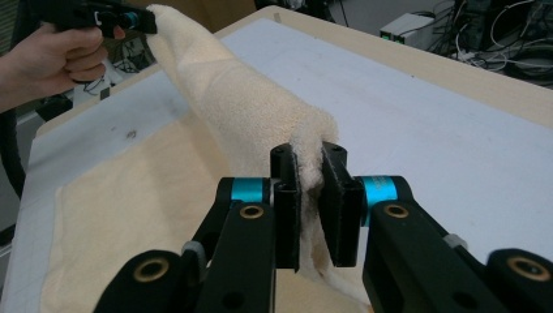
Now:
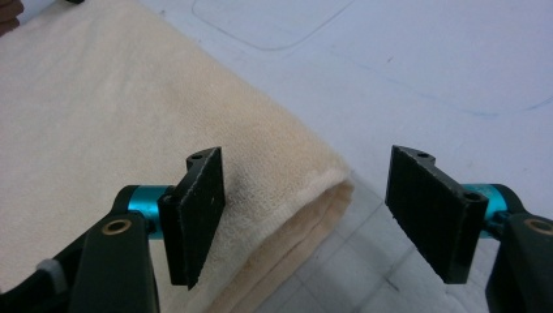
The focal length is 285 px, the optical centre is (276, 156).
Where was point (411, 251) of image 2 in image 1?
out of view
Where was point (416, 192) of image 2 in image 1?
on the gripper
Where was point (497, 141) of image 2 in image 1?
out of view
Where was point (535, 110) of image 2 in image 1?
out of view
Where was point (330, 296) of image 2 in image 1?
out of view
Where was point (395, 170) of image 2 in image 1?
on the gripper
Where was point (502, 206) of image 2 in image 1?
on the gripper
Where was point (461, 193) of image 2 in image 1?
on the gripper
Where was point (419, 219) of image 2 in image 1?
on the gripper
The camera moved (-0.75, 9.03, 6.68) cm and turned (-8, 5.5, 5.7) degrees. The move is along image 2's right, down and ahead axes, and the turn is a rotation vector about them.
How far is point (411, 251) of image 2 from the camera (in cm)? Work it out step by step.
In image 1: out of view, so can't triangulate
Depth by eye ≈ 10.6 cm
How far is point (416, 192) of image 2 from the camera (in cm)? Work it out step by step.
In image 1: it moves with the camera, so can't triangulate
Depth by eye ≈ 8.2 cm
